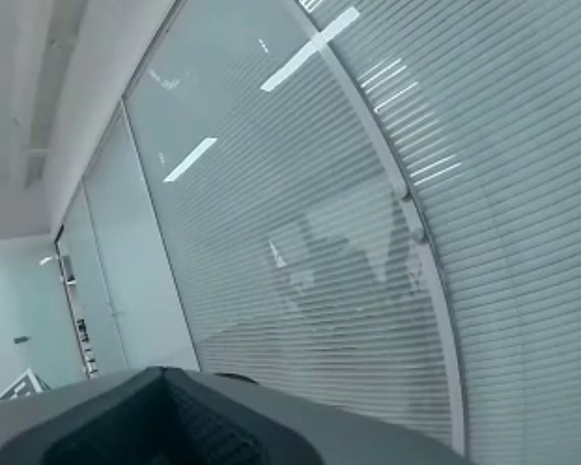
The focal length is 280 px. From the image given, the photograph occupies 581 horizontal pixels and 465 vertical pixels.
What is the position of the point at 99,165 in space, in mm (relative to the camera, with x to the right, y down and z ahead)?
(-1429, -546, 1803)

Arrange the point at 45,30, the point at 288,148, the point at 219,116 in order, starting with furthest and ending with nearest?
the point at 45,30, the point at 219,116, the point at 288,148

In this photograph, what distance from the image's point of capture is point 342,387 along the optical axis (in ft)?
3.02

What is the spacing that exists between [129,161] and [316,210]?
126.6 cm

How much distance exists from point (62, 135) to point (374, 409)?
334.4cm

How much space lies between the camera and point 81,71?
1.76 meters

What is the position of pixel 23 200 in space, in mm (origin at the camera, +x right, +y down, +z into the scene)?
(-3701, -484, 2782)

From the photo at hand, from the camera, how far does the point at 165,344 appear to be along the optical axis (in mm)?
1544

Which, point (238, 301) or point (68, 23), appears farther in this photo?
point (68, 23)

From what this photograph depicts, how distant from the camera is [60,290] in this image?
2972 mm

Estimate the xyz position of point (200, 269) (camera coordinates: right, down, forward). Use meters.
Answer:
(-0.403, 0.176, 1.256)

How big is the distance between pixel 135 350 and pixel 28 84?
2696 mm

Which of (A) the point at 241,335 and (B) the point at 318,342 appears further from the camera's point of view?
(A) the point at 241,335

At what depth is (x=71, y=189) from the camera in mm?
2213

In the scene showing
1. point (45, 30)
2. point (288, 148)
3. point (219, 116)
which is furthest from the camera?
point (45, 30)

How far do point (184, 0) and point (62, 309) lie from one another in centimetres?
391.1

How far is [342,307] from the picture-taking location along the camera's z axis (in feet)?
2.96

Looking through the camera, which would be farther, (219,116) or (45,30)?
(45,30)

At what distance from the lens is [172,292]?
1.43 meters

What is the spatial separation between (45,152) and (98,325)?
238.4 centimetres

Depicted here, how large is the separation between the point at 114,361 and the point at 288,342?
6.969 feet

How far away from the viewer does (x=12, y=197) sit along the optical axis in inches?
104.32

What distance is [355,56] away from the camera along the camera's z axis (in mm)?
764
